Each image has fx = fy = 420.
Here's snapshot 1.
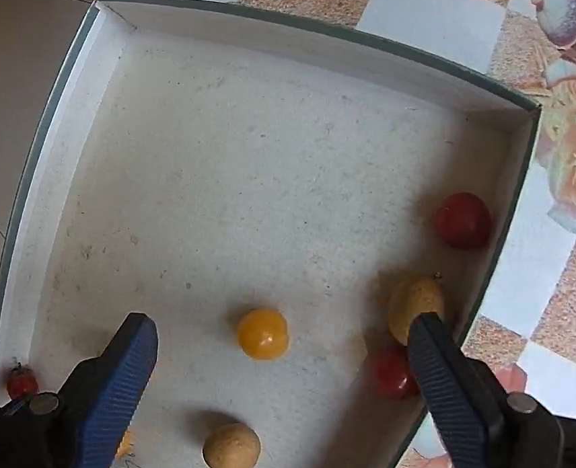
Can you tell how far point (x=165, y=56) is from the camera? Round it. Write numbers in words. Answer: nineteen centimetres
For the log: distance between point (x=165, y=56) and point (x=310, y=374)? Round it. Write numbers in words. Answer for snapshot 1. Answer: seventeen centimetres
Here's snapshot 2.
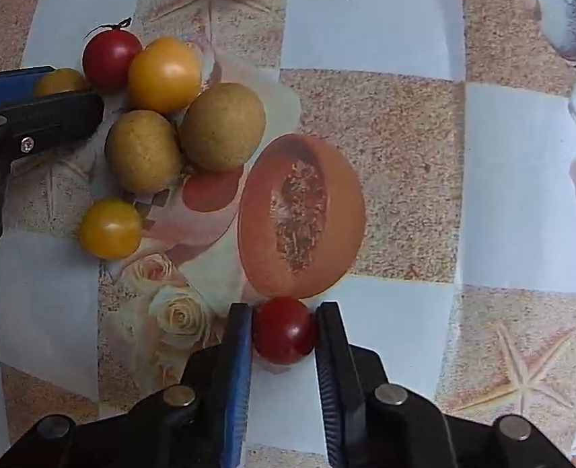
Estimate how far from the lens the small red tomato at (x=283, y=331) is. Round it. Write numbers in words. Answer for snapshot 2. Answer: eleven centimetres
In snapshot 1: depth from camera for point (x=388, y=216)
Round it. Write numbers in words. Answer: sixteen centimetres
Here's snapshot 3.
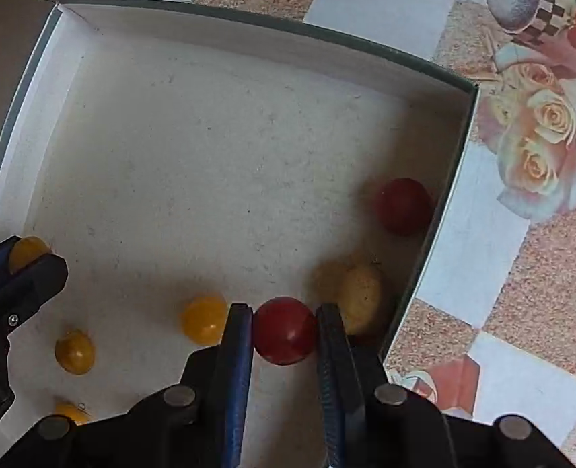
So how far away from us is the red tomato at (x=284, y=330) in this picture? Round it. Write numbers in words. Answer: eleven centimetres
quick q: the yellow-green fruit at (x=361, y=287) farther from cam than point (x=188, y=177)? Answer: no
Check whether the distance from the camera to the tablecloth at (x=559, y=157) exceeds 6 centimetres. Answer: yes
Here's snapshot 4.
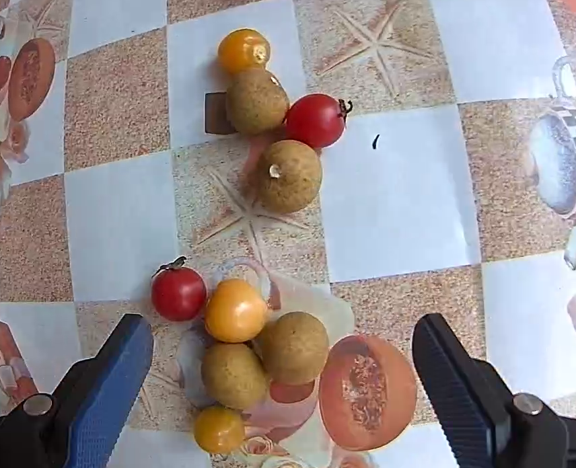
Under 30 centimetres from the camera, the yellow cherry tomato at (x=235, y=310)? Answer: yes
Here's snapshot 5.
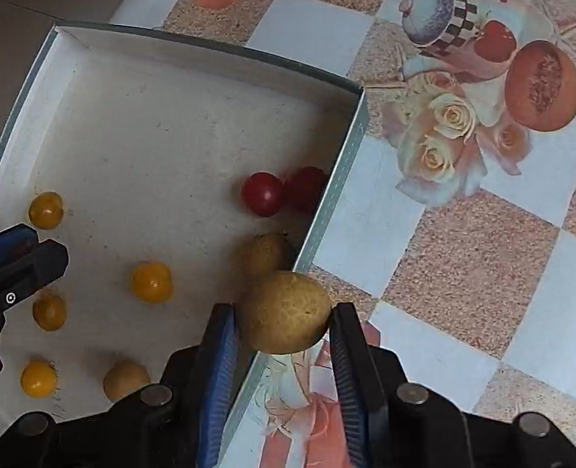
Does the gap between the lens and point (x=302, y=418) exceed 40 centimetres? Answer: no
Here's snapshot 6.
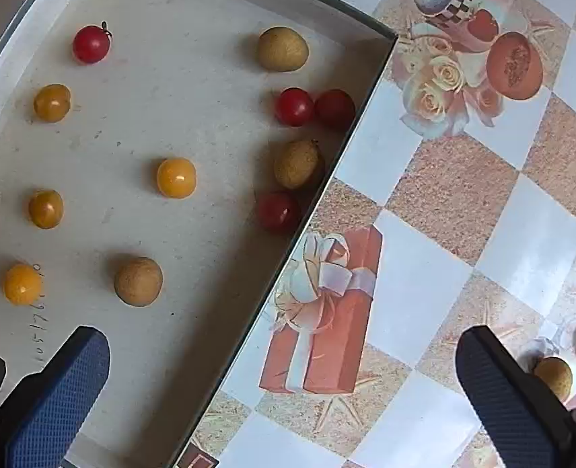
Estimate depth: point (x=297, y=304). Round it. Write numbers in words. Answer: twenty-two centimetres
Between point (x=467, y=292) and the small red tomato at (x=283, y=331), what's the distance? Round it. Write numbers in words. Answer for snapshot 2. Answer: six centimetres
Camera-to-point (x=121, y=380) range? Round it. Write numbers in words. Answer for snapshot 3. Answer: nineteen centimetres
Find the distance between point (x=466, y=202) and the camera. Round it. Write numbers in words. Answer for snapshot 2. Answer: twelve centimetres
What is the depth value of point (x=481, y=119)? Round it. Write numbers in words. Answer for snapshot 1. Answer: fifteen centimetres
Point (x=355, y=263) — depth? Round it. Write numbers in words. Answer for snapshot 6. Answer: twenty-two centimetres
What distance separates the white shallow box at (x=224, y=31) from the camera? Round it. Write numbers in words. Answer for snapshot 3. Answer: sixteen centimetres
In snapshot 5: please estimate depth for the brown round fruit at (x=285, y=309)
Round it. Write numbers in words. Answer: twelve centimetres
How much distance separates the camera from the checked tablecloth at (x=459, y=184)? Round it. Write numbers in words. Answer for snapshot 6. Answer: twenty-two centimetres
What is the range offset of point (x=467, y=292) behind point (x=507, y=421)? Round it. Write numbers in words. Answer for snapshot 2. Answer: six centimetres
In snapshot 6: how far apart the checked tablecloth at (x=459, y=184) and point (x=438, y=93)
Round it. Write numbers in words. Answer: six centimetres
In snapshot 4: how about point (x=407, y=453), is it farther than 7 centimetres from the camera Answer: yes
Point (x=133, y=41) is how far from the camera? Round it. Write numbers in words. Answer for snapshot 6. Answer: twenty-two centimetres
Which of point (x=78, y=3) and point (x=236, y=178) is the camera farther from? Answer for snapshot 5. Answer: point (x=78, y=3)
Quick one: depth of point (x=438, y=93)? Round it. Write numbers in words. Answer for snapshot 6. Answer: twenty-two centimetres
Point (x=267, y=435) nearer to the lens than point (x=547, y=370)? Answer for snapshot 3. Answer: no
